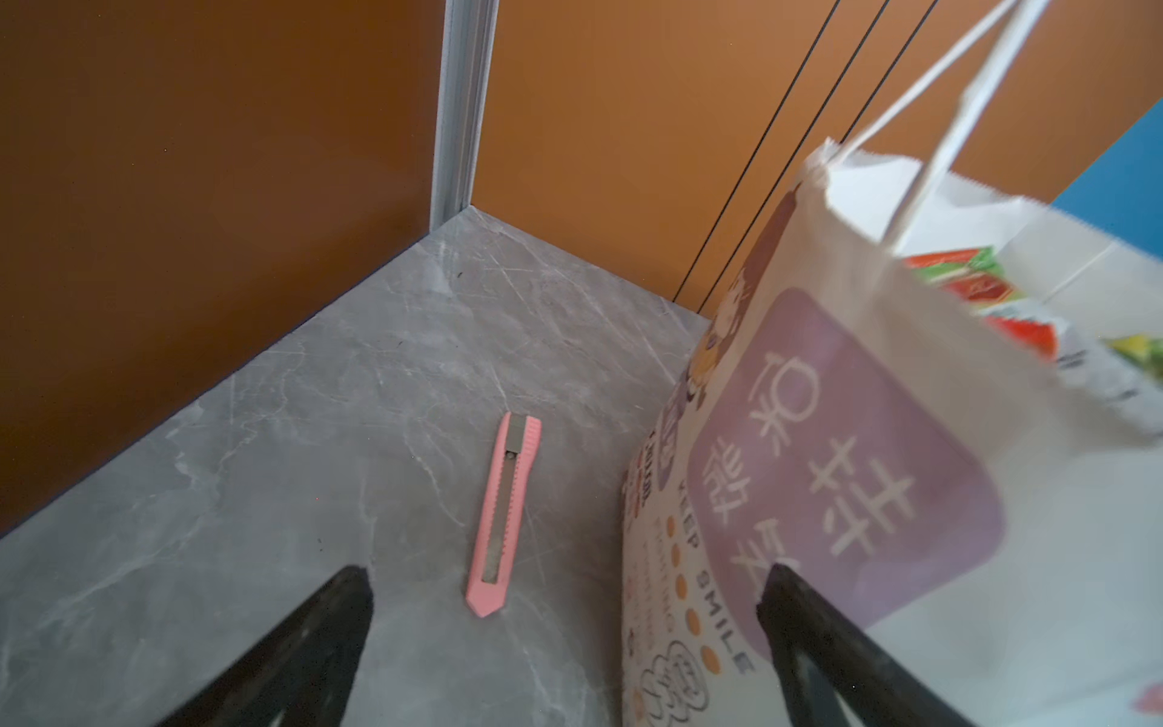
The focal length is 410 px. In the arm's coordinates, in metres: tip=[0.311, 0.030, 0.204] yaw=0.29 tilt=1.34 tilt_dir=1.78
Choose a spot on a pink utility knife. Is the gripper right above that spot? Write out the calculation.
Pink utility knife: at (518, 437)
Spot straight below the gripper: below the picture
Offset right in the picture ≈ 0.017 m
Offset up in the picture ≈ 0.173 m
Picture right, in the arm's axes = (cos(yaw), sin(yaw)) = (cos(0.29), sin(0.29)) = (0.958, 0.286)
Picture up, in the arm's axes = (-sin(yaw), cos(yaw)) = (-0.286, 0.958)
Move = offset right · picture right + offset up · picture up = 0.017 · (0.958, 0.286) + 0.173 · (-0.286, 0.958) = (-0.033, 0.171) m
Goal = tip + move = (0.311, 0.030) + (-0.033, 0.171) = (0.278, 0.201) m
Distance to move = √((-0.033)² + 0.171²) = 0.174 m
Lined up (within 0.02 m)? 0.174 ≥ 0.02, so no
